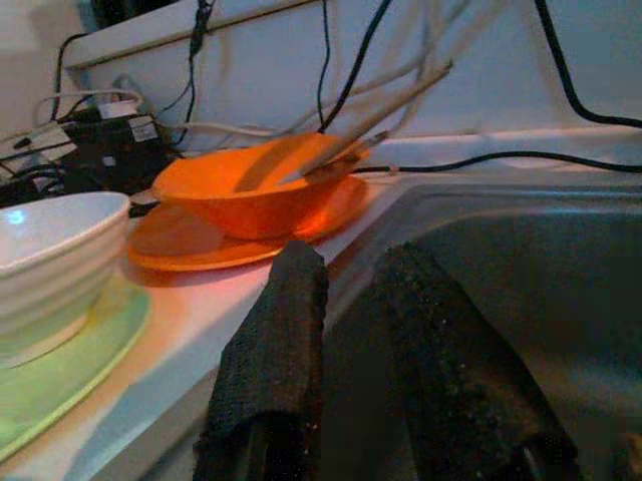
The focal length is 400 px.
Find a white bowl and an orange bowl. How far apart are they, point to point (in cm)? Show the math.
White bowl: at (63, 227), depth ≈ 28.2 cm
Orange bowl: at (246, 212), depth ≈ 29.3 cm
Gap in the image plane ≈ 12.8 cm
Depth gap = 29.3 - 28.2 = 1.1 cm
Distance = sqrt(gap in the image plane^2 + depth gap^2) = sqrt(12.8^2 + 1.1^2) = 12.8 cm
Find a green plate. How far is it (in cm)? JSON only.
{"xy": [43, 388], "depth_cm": 20.0}
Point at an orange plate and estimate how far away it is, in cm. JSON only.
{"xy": [173, 239], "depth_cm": 36.5}
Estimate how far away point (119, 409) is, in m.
0.188
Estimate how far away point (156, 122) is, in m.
0.615
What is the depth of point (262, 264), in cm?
30.9
